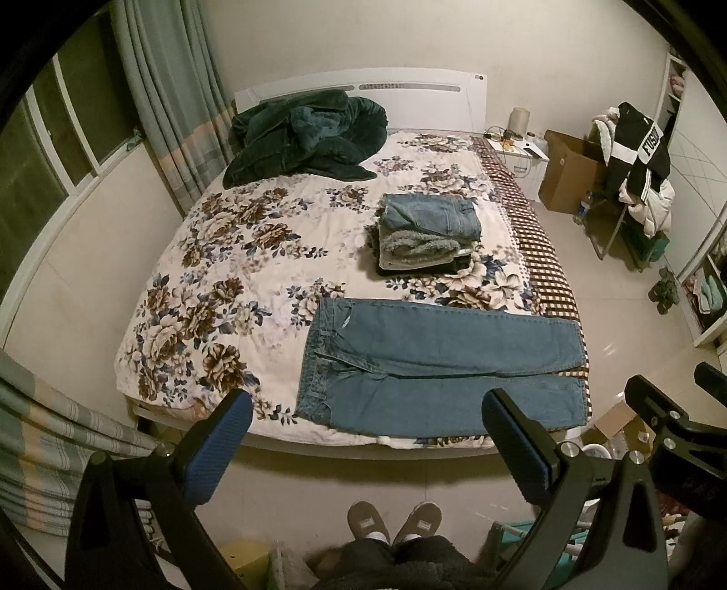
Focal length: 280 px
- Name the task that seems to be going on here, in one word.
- Folding
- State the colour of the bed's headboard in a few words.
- White
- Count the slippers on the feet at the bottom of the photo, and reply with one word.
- Two
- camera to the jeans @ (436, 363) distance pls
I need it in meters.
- about 0.762 m
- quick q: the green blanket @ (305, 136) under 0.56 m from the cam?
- no
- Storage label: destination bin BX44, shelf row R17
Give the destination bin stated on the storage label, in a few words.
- Bin BX44
